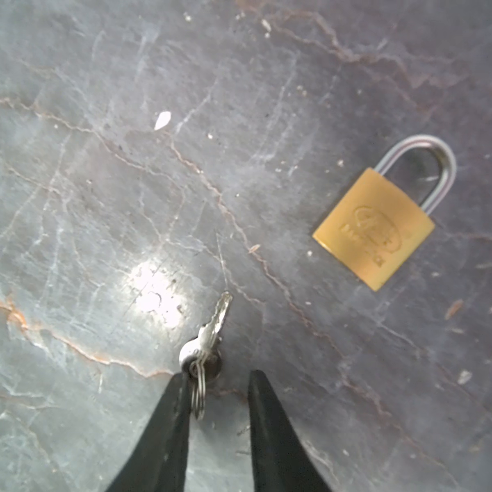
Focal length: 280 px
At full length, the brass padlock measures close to 0.046 metres.
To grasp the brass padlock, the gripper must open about 0.024 metres.
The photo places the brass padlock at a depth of 0.078 metres.
